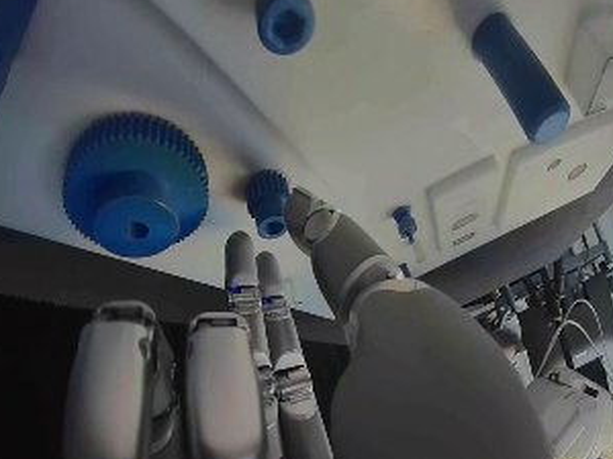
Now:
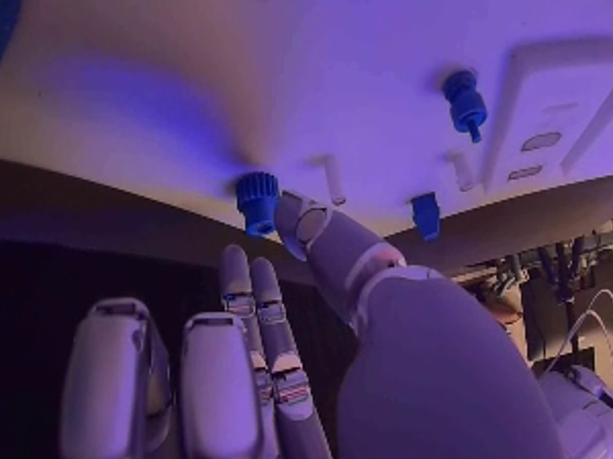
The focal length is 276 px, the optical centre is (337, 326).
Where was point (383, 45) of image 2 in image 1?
[356, 208]
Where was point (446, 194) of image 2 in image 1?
[415, 262]
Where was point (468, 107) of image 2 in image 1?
[405, 225]
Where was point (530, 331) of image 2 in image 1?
[531, 355]
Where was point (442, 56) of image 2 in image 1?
[387, 203]
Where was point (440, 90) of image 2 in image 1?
[391, 216]
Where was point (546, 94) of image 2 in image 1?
[454, 200]
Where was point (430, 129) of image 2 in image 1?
[391, 233]
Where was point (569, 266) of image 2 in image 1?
[552, 288]
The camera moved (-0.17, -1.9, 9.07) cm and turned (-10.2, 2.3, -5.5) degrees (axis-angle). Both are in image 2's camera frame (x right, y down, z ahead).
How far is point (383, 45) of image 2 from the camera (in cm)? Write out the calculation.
Match in image 1: (356, 208)
Lens distortion: too large to triangulate
Depth ≈ 7.0 cm
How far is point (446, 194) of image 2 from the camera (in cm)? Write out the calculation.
Match in image 1: (415, 262)
Lens distortion: too large to triangulate
Depth ≈ 19.3 cm
